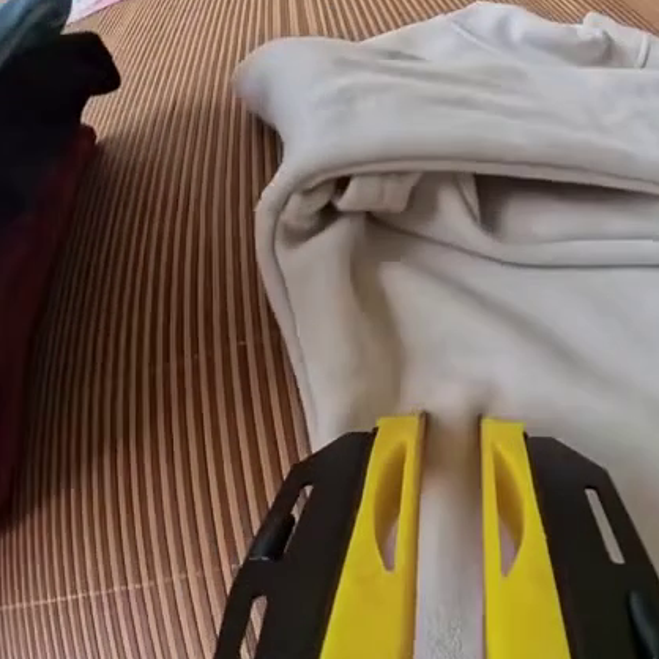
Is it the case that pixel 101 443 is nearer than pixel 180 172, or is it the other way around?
pixel 101 443

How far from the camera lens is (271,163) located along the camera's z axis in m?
0.32

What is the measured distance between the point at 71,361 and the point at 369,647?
290mm

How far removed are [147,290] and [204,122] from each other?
0.566ft

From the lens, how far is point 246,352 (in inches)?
9.85

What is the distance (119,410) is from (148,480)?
0.162 ft

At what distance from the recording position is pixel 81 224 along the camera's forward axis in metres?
0.35

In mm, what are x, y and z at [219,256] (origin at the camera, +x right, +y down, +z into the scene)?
(-70, -47, 289)

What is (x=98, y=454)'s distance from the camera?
247 mm

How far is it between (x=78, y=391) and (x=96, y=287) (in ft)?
0.25

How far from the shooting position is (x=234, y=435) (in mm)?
229

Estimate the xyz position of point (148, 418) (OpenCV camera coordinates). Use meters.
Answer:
(-0.105, 0.046, 0.247)

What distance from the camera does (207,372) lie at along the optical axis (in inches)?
9.85

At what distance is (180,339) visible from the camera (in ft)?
0.87

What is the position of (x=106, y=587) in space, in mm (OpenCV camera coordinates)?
(-132, 129, 207)

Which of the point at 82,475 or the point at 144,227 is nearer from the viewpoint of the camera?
the point at 82,475

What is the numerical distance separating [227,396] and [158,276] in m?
0.11

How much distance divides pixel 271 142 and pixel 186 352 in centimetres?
17.4

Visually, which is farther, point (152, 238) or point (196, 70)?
point (196, 70)

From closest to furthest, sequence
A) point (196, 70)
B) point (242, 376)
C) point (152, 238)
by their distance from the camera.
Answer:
point (242, 376), point (152, 238), point (196, 70)

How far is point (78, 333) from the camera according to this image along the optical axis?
11.56 inches

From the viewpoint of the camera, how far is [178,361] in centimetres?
25.8

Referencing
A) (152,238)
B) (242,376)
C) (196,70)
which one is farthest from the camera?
(196,70)
